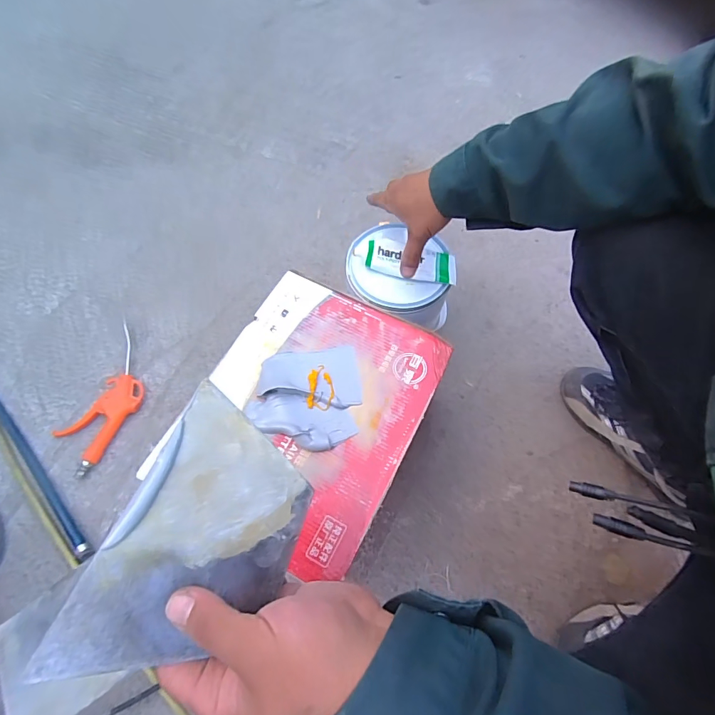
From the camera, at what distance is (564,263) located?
0.79 meters

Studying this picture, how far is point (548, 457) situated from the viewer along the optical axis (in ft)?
2.10

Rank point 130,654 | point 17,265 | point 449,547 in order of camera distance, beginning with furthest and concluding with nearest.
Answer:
point 17,265, point 449,547, point 130,654

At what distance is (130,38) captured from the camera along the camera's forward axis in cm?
104.7

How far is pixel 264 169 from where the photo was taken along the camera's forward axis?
887 mm

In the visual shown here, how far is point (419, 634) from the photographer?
23.6cm

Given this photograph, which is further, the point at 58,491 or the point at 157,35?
the point at 157,35

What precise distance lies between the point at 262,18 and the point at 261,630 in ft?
4.67

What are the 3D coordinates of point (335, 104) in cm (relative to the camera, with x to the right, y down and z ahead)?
(-5.4, -61.5, 99.2)

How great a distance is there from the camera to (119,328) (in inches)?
28.32

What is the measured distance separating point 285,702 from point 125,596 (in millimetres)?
105

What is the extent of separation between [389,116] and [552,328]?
25.20 inches

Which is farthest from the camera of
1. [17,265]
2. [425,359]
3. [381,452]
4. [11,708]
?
[17,265]

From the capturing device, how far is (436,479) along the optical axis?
0.62m

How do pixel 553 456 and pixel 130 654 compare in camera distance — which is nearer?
pixel 130 654

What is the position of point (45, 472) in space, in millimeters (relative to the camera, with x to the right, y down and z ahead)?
(-464, 171, 608)

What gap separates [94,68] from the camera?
3.325ft

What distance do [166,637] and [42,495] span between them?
506 millimetres

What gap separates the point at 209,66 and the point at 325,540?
3.835 feet

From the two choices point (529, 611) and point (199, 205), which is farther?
point (199, 205)

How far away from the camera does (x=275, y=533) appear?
0.28 m

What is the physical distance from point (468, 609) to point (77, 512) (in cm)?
57.9

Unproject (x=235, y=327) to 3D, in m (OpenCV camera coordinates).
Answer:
(-0.219, -0.053, 0.732)
